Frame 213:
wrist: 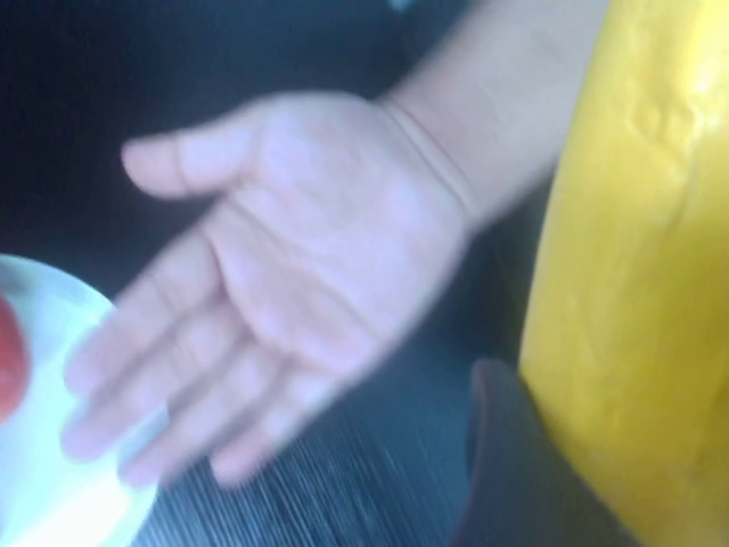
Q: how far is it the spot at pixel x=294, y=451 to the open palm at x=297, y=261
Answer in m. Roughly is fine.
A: 0.18 metres
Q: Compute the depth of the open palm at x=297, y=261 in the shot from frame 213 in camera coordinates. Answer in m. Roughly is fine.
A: 0.24 metres
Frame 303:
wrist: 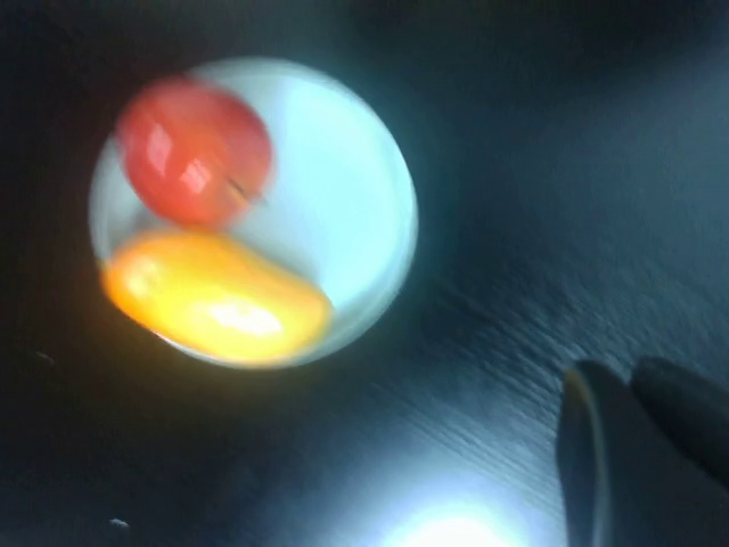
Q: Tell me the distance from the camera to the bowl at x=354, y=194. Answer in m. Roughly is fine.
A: 0.39 metres
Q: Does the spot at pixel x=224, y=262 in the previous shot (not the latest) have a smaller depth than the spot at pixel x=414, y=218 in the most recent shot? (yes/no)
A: Yes
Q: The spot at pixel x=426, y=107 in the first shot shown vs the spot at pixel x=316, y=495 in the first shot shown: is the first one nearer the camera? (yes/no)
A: Yes
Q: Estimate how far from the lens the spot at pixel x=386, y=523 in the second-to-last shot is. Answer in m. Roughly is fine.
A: 0.41 metres
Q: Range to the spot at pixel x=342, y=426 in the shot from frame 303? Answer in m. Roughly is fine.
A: 0.37 metres
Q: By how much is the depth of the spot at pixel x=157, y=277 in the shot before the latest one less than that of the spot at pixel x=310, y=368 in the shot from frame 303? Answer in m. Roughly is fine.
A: 0.14 metres
